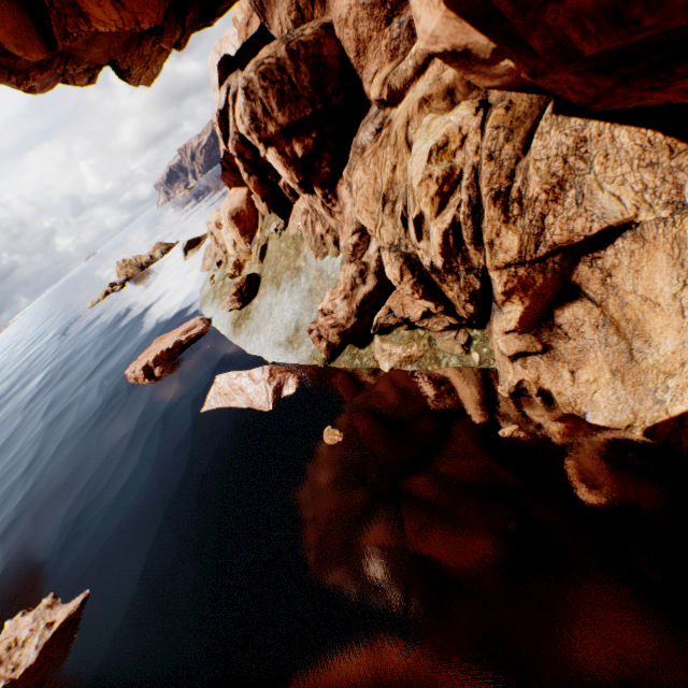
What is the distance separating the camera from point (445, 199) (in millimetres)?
4727

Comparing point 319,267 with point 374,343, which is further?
point 319,267

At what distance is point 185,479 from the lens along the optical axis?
9.31 metres

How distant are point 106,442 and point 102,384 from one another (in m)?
7.38

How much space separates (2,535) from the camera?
43.5 ft

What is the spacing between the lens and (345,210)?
754 cm

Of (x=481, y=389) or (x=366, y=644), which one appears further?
(x=481, y=389)

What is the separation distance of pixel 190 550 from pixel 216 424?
3.56m

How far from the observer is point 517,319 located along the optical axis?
16.3 feet

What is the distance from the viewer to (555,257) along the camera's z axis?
4.42 metres

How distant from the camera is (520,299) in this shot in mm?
4758

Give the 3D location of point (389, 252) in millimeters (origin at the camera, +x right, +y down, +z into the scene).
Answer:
(754, -1518, 5680)

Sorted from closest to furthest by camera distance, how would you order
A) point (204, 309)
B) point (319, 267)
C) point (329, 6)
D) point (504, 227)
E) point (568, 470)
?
point (504, 227)
point (568, 470)
point (329, 6)
point (319, 267)
point (204, 309)

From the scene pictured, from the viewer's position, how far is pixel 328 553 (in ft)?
19.0

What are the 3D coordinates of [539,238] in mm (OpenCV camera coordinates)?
(2457, -1333, 4332)

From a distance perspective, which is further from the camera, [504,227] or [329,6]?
[329,6]

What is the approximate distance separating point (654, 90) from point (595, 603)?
16.1 ft

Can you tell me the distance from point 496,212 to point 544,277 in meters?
1.08

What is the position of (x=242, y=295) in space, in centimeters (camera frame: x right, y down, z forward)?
(-401, -193, 1356)

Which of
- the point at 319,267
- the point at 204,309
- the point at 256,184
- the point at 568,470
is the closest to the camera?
the point at 568,470

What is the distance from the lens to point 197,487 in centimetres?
883

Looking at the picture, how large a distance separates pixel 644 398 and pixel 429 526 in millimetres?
3398

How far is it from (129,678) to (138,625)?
85 centimetres
